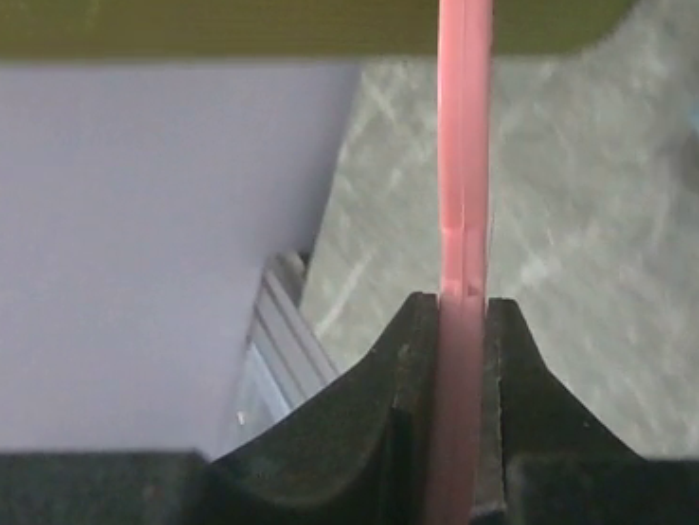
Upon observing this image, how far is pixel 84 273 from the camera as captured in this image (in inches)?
22.15

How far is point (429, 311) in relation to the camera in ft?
0.435

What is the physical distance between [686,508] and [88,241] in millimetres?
544

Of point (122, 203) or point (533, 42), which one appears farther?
point (122, 203)

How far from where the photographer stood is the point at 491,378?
10.2 cm

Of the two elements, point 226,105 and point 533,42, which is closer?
point 533,42

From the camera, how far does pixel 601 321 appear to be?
1.107ft

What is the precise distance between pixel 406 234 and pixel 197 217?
16.9 centimetres

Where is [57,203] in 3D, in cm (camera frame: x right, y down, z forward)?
(-16.9, -3.6, 52.1)

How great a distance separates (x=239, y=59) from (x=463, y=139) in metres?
0.137

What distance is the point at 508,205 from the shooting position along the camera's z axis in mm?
385

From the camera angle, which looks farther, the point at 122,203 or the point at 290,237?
the point at 290,237

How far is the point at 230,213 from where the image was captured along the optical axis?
580 mm

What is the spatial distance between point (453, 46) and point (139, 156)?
1.311 feet

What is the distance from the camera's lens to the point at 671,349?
30.6cm

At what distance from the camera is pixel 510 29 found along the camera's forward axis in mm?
304

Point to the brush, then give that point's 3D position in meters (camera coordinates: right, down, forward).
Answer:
(466,80), at (0.022, -0.033, 0.148)

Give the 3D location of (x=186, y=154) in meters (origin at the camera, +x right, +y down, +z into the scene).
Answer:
(-0.099, -0.068, 0.536)
